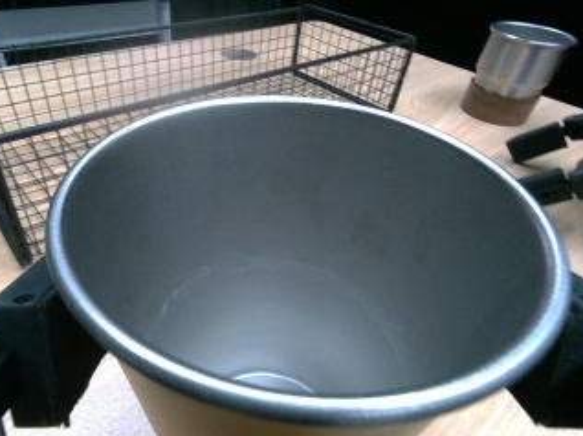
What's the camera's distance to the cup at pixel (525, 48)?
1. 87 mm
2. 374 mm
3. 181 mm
2
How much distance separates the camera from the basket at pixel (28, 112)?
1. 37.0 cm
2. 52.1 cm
1
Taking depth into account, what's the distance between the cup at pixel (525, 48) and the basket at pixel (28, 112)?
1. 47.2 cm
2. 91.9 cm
1
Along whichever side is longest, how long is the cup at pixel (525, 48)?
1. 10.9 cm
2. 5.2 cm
1
